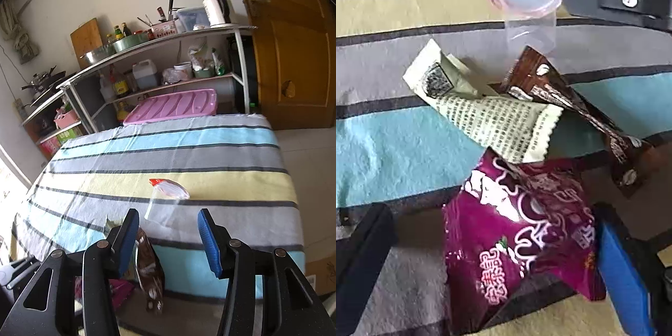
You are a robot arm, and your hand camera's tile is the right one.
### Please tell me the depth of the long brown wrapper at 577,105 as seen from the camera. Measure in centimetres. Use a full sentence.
The camera sees the long brown wrapper at 577,105 at a depth of 15.4 centimetres.

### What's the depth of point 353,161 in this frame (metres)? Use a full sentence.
Point 353,161 is at a depth of 0.131 metres.

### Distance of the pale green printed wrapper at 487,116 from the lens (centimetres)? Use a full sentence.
The camera is separated from the pale green printed wrapper at 487,116 by 14.5 centimetres.

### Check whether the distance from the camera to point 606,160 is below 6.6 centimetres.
No

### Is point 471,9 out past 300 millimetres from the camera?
No

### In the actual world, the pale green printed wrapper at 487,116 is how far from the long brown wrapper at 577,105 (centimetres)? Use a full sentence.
As the crow flies, the pale green printed wrapper at 487,116 to the long brown wrapper at 577,105 is 4.4 centimetres.

